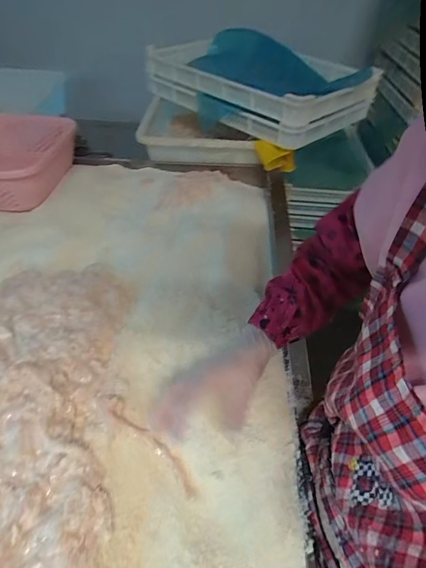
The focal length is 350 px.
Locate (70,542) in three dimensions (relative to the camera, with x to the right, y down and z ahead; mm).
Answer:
(-137, 249, 336)

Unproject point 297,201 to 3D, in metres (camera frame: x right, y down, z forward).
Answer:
(0.303, -0.297, 1.256)

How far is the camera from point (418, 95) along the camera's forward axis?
1.209 metres

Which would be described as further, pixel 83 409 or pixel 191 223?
pixel 191 223

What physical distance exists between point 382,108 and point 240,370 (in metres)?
1.263

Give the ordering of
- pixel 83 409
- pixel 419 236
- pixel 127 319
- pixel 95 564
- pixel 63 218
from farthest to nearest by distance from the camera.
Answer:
pixel 63 218 → pixel 127 319 → pixel 83 409 → pixel 95 564 → pixel 419 236

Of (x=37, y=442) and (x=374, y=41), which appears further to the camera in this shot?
(x=374, y=41)

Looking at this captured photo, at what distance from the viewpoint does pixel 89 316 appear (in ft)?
1.664

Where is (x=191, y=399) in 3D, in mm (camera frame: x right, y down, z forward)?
(-24, 130, 391)

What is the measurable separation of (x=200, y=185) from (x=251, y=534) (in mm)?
687

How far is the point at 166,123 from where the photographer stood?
1.104 m

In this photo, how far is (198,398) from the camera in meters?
0.392

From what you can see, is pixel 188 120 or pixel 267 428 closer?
pixel 267 428

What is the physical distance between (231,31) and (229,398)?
119.0 centimetres

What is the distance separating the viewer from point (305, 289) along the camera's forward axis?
41.1 centimetres

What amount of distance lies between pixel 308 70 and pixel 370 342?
1.080 metres

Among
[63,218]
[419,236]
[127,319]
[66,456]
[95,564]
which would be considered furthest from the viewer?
[63,218]

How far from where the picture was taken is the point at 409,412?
0.207 meters

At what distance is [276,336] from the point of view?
0.415 m

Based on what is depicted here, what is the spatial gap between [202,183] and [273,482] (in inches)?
25.66

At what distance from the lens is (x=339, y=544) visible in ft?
1.122

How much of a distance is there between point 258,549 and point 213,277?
0.389 metres

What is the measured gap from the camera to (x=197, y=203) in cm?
77.6
